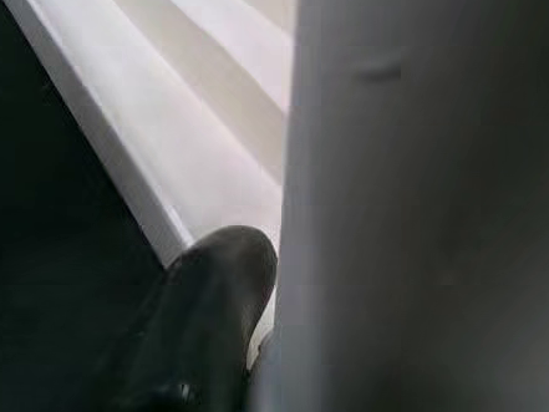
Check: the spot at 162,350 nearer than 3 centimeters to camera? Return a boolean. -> false
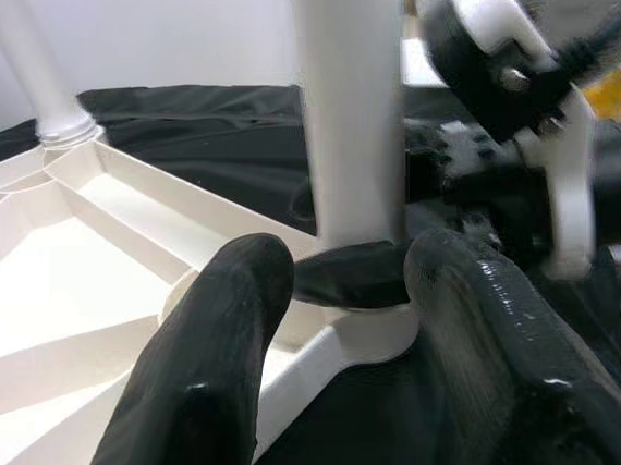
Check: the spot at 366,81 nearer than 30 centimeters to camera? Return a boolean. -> true
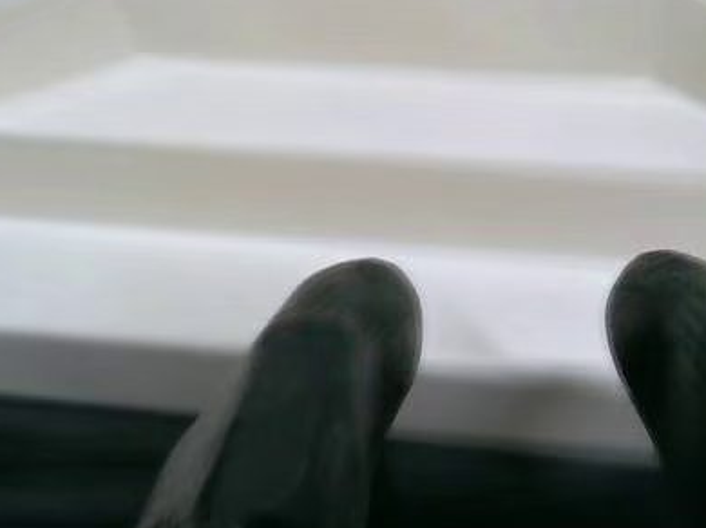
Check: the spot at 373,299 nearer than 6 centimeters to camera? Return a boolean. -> false
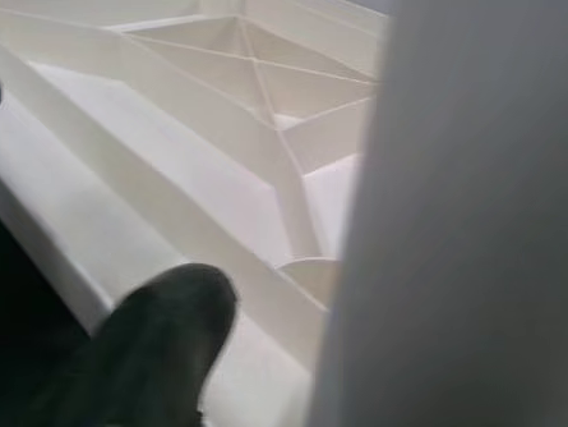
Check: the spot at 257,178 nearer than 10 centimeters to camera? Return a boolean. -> false
